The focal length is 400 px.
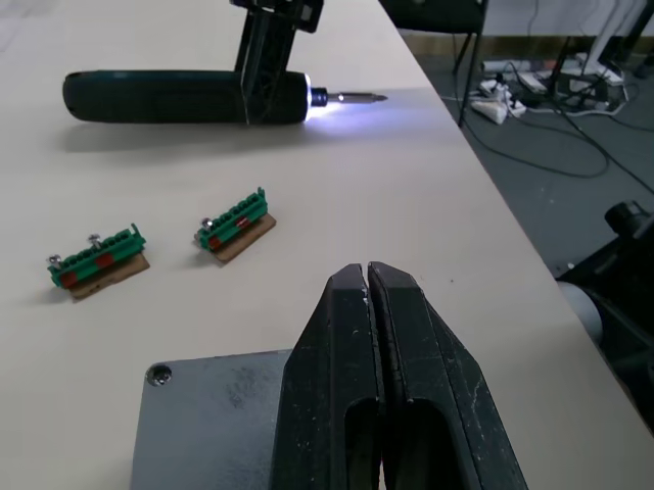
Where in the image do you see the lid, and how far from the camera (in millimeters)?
(209, 419), 120 millimeters

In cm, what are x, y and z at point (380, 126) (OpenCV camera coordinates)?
(4.3, -9.8, 33.4)

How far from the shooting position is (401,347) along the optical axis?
0.213 feet

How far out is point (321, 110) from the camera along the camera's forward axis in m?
0.342

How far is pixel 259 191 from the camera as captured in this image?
25.0 cm

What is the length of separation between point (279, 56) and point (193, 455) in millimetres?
259

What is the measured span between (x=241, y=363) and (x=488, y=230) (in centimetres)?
19.3

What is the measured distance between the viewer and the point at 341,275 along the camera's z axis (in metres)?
0.085

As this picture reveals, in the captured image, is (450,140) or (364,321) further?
(450,140)

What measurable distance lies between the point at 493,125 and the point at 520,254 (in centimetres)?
127.3

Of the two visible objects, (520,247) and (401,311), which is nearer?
(401,311)

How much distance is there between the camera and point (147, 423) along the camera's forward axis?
0.388 ft

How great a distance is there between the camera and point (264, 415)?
0.397 feet

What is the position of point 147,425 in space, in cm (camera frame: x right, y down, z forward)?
(-5.3, 5.3, 11.8)

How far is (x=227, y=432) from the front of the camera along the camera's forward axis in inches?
4.64

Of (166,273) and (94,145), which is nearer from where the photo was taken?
(166,273)

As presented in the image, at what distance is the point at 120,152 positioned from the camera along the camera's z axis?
29.2cm

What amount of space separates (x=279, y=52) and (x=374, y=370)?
0.274 meters
